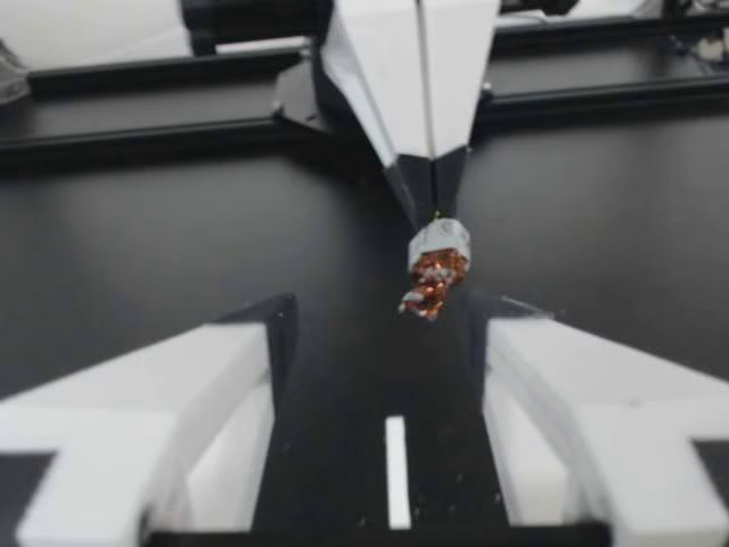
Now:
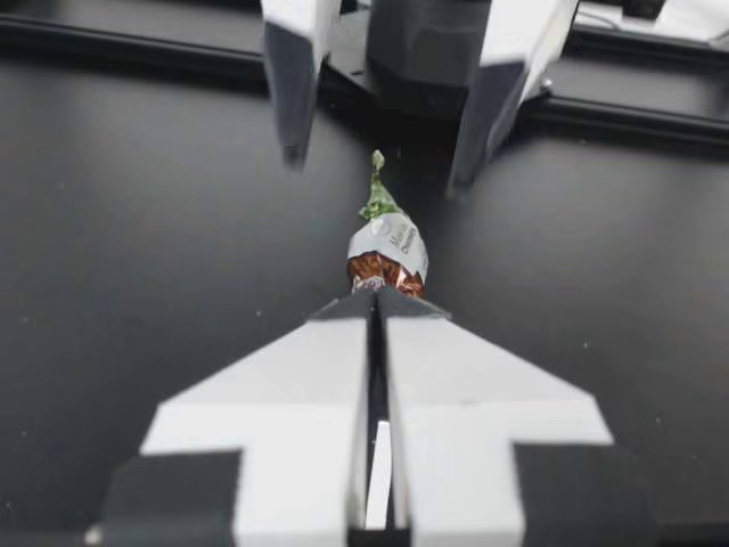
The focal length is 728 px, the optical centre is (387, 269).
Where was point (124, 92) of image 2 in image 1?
[103, 186]
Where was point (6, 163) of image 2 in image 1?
[9, 273]
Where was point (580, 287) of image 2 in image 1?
[556, 260]
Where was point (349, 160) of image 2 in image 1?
[321, 197]
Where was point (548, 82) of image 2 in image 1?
[487, 86]
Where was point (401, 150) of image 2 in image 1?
[364, 176]
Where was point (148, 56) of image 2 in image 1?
[118, 148]
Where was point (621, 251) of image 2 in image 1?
[588, 219]
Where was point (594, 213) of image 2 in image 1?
[556, 192]
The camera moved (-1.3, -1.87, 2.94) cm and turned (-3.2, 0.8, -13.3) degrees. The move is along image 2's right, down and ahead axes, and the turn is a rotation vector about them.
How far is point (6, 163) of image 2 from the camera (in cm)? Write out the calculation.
Match in image 1: (9, 273)
Lens distortion: small
Corrected for the turn = (9, 273) rotated by (3.2, -0.8, 13.3) degrees = (8, 143)
Parallax in y = 143 - 163 = -20 px
Pixels from centre = 143 - 269 = -126 px
Depth = (focal length * move down - pixels from centre * move ahead) / parallax = (728 * (-1.87) - (-126) * 2.94) / (-20) = (-1361.36 - (-370.44)) / (-20) = -990.92 / (-20) = 49.5 cm
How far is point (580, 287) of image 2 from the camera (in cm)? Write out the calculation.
Match in image 1: (556, 260)
Lens distortion: small
Corrected for the turn = (556, 260) rotated by (3.2, -0.8, 13.3) degrees = (548, 258)
Parallax in x = 548 - 580 = -32 px
Pixels from centre = 548 - 387 = 161 px
Depth = (focal length * move right - pixels from centre * move ahead) / parallax = (728 * (-1.3) - 161 * 2.94) / (-32) = (-946.4 - 473.34) / (-32) = -1419.74 / (-32) = 44.4 cm
